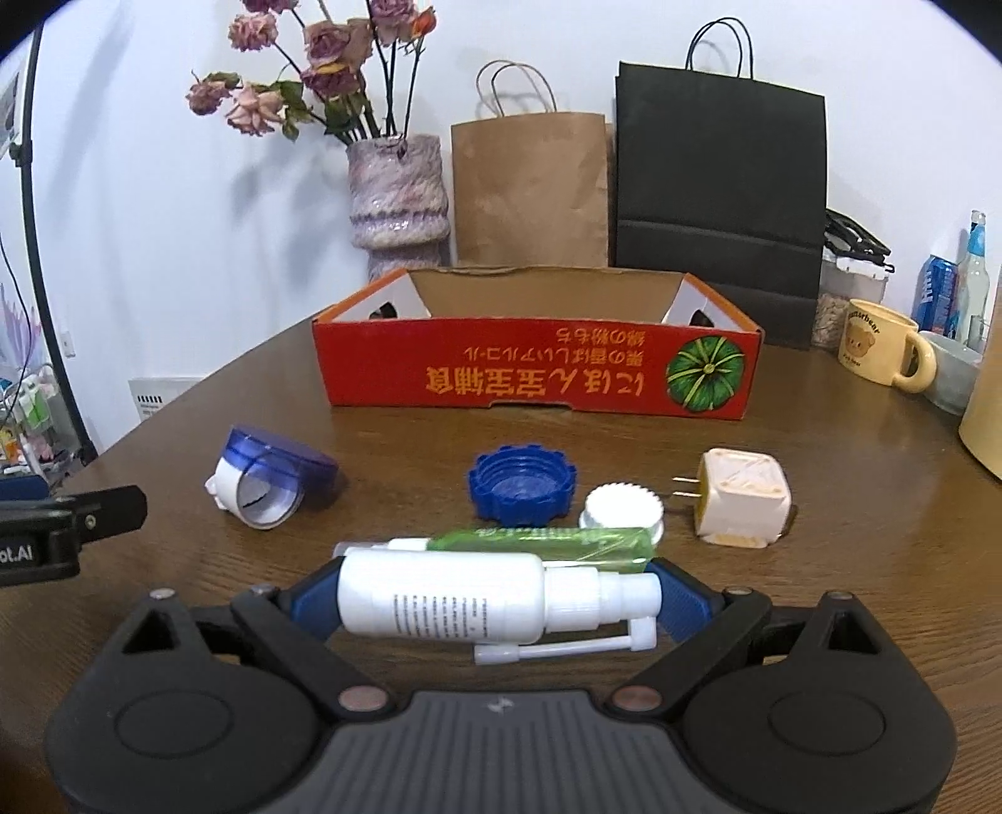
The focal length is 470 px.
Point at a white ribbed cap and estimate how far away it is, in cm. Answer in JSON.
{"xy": [624, 511], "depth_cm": 21.2}
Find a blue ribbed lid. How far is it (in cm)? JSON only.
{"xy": [523, 483], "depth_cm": 24.3}
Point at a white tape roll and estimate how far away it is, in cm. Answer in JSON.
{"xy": [267, 479], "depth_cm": 20.7}
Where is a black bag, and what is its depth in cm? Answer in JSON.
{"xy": [721, 188], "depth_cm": 41.7}
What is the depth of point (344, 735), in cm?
4.6
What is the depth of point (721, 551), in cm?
20.6
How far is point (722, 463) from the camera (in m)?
0.214
